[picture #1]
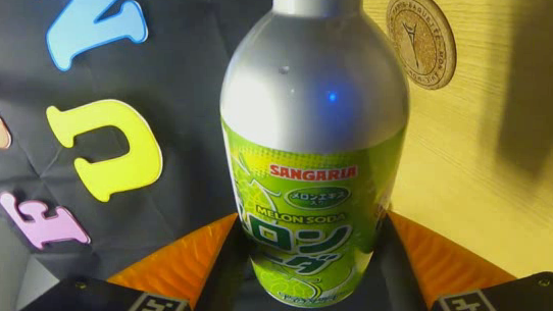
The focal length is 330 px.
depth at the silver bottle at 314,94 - 3 inches
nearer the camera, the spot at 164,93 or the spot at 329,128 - the spot at 329,128
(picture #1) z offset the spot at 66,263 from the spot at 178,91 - 11 inches
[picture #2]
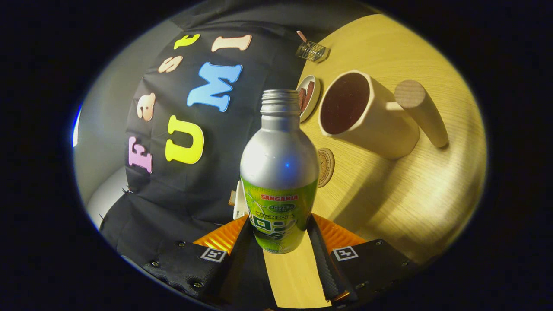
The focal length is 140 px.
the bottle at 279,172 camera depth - 3 inches
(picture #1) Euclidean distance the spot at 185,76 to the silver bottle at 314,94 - 29 inches
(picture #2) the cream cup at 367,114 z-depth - 3 inches
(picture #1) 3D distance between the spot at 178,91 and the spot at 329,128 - 29 inches
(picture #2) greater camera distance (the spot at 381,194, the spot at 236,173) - the spot at 236,173
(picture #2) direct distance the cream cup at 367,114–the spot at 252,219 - 5 inches
